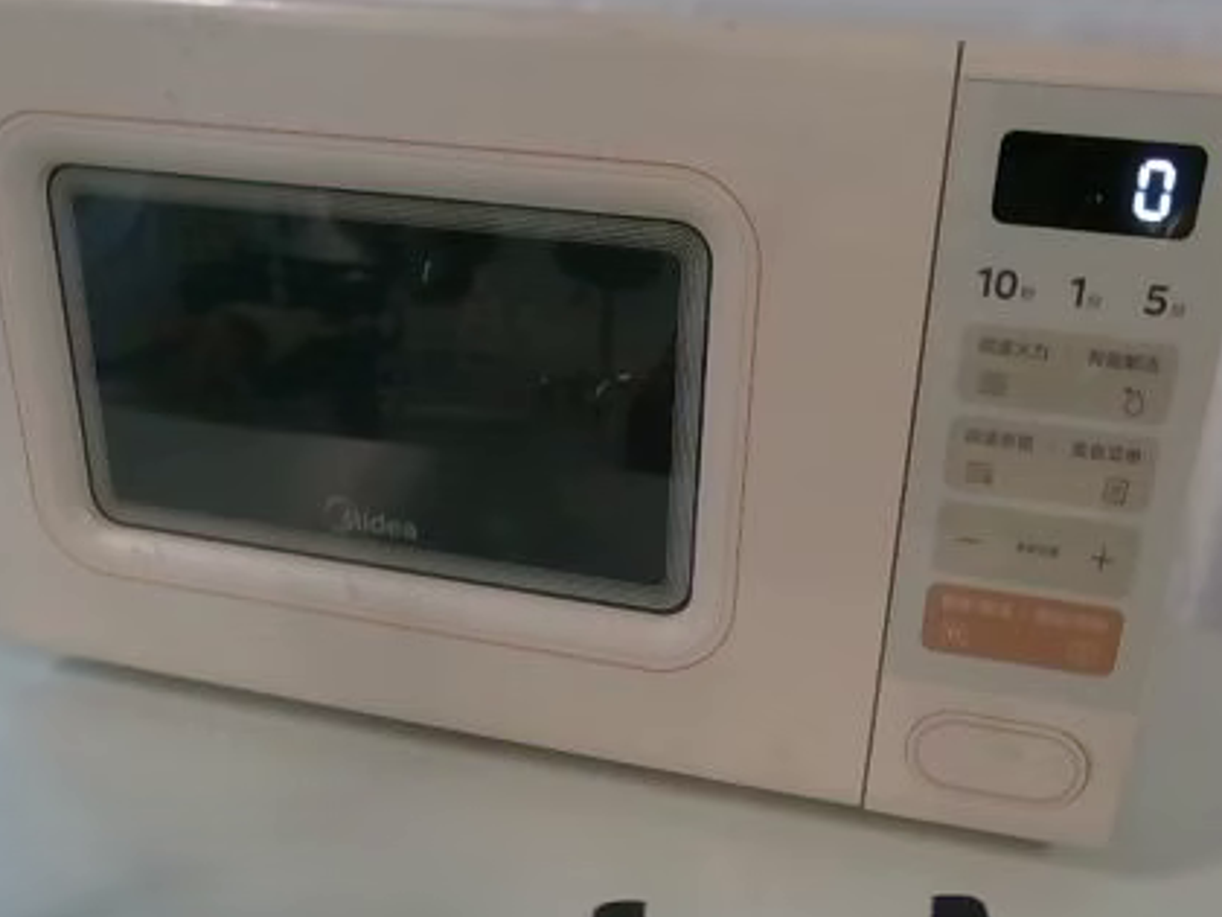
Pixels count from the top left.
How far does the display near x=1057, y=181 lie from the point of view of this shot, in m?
0.304 m.

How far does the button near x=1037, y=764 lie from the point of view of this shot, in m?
0.367 m.

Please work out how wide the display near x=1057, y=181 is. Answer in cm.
2.4 cm.

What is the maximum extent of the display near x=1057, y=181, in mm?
52 mm.

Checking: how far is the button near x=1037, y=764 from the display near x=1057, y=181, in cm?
17.8 cm.

